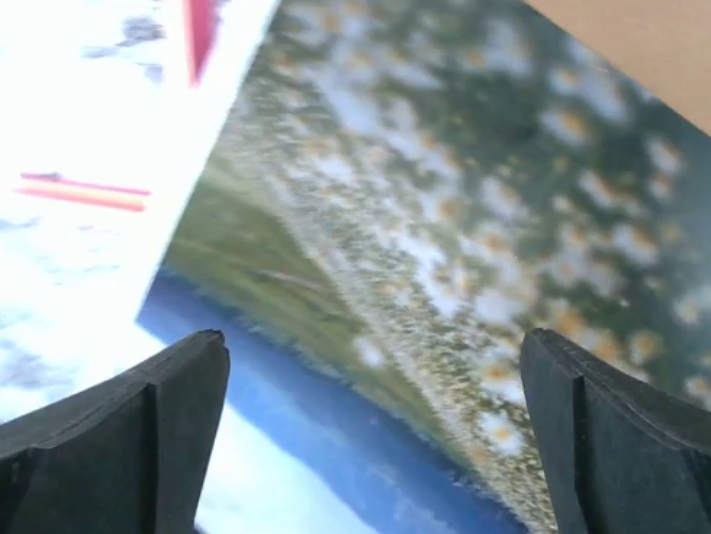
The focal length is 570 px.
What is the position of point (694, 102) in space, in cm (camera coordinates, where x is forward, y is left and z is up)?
(20.5, -12.8, 6.2)

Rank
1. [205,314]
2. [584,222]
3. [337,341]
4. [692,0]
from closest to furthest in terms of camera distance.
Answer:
[692,0] → [584,222] → [337,341] → [205,314]

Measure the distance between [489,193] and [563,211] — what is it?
0.107 feet

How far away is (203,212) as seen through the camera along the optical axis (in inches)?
11.98

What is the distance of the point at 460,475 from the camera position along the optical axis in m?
0.304

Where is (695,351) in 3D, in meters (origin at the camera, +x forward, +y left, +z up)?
(0.232, -0.145, -0.036)

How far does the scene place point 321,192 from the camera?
0.918 ft

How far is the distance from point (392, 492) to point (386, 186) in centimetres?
17.9

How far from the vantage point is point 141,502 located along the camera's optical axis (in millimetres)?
100

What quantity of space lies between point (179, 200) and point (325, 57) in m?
0.113

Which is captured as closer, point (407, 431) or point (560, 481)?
point (560, 481)

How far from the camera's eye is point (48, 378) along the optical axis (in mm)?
446

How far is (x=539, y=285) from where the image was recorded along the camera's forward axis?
25.2 cm

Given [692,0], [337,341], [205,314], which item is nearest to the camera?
[692,0]

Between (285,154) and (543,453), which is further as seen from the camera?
(285,154)

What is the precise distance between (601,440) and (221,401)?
0.091m

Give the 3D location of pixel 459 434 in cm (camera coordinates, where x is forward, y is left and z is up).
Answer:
(29.6, -5.5, -8.8)

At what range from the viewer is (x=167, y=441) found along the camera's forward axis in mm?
111

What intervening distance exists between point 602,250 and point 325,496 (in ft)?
0.742

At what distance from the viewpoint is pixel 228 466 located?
38.2 cm

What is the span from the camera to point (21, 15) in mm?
345

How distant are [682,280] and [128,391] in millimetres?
215

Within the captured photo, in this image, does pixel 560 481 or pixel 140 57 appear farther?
pixel 140 57
